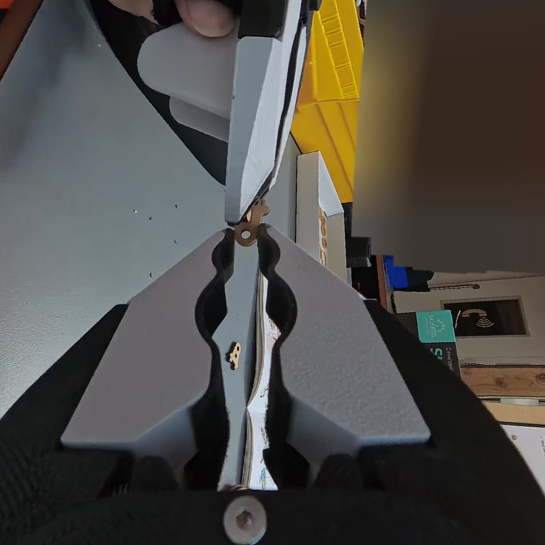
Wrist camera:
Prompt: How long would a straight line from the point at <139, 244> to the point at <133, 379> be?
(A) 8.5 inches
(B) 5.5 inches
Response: B

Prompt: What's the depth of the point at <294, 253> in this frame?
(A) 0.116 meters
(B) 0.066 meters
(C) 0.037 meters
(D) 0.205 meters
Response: A

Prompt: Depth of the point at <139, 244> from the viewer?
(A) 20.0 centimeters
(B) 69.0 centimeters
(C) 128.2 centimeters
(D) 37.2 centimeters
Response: A

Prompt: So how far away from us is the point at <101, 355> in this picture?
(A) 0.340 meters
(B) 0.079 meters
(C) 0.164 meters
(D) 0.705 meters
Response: B

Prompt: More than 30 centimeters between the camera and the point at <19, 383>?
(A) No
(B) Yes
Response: A

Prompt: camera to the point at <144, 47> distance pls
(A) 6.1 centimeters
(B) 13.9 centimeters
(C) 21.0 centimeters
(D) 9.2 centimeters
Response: B

